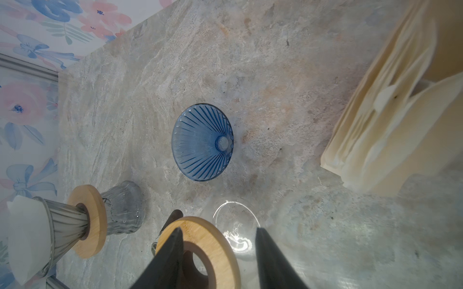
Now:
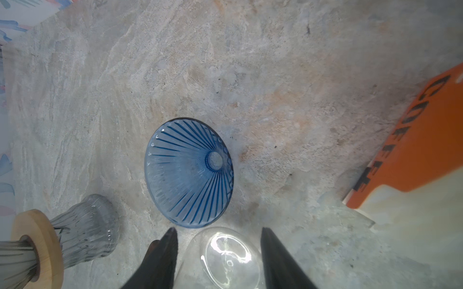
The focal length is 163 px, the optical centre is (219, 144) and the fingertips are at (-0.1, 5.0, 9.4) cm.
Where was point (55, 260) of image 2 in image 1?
[102, 219]
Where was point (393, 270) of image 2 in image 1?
[364, 217]
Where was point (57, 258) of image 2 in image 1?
[103, 218]
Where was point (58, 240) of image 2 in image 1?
[104, 206]
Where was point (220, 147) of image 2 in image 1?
[228, 129]
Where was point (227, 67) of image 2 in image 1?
[231, 73]
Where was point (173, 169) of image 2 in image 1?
[193, 145]
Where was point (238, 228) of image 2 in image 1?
[242, 197]
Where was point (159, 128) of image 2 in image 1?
[182, 113]
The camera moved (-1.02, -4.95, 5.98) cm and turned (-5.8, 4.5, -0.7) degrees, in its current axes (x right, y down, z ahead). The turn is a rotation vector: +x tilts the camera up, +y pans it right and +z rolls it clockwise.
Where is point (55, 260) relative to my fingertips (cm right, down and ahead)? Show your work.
Match in image 1: (102, 219)
Lens distortion: small
Without the rotation = (102, 219) rotated by (5.8, -4.5, 0.7) degrees = (86, 202)
Disparity in y = 202 - 260 = -58 px
Pixels from centre = 202 - 144 = 58 px
Depth = (focal length * move down - pixels from centre * move ahead) / disparity = (163 * (-4.95) - 58 * 5.98) / (-58) = (-806.85 - 346.84) / (-58) = -1153.69 / (-58) = 19.9 cm
Right of the camera ~ -20.1 cm
Down from the camera ~ 13.5 cm
Offset = (right, down, depth) - fingertips = (-20.1, 13.5, 19.9) - (-0.1, 5.0, 9.4) = (-20.0, 8.5, 10.5) cm
If I closed now, would that point be between the fingertips? no
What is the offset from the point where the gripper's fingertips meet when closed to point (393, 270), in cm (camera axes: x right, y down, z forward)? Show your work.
Match in image 1: (364, 217)
Lens distortion: small
Without the rotation = (364, 217) rotated by (5.8, -4.5, 0.7) degrees = (337, 196)
Disparity in y = 196 - 270 = -74 px
Pixels from centre = 196 - 144 = 52 px
Depth = (focal length * move down - pixels from centre * move ahead) / disparity = (163 * (-4.95) - 52 * 5.98) / (-74) = (-806.85 - 310.96) / (-74) = -1117.81 / (-74) = 15.1 cm
Right of the camera ~ 16.3 cm
Down from the camera ~ 11.0 cm
Offset = (right, down, depth) - fingertips = (16.3, 11.0, 15.1) - (-0.1, 5.0, 9.4) = (16.4, 6.0, 5.7) cm
If I closed now, would that point be between the fingertips? no
